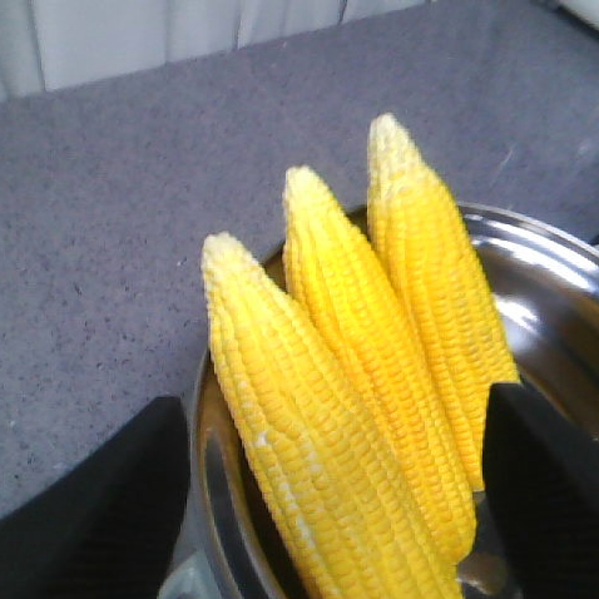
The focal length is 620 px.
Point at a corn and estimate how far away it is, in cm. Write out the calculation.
Position in the image: (337, 278)
Opposite edges: (284, 191), (474, 514)
Span in pixels = √((474 − 284)² + (514 − 191)²) = 375 px
Actual span ≈ 16.2 cm
Depth = focal length × actual span / span in pixels = 620 × 16.2 / 375 = 26.8 cm
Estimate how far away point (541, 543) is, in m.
0.093
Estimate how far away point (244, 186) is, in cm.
48.0
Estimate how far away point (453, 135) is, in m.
0.574
